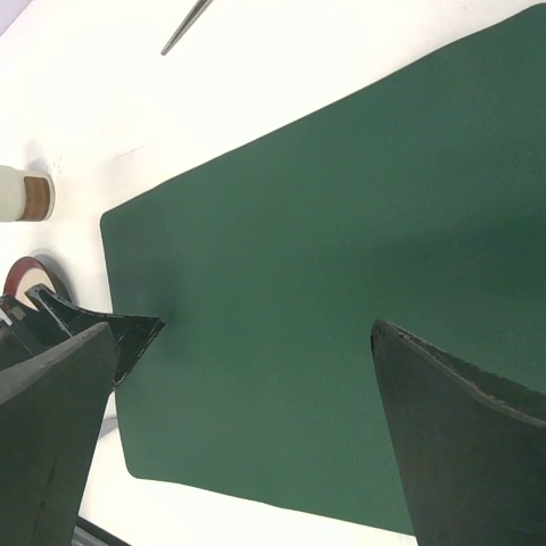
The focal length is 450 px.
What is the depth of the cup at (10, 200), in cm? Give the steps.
Physical span ≈ 6.6 cm
Opposite edges: (10, 167), (10, 221)
Apparent span = 221 − 167 = 54 px
Distance = focal length × physical span / apparent span = 450 × 6.6 / 54 = 55.0 cm
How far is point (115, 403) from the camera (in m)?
0.51
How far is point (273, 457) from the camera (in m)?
0.36
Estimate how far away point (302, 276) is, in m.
0.33
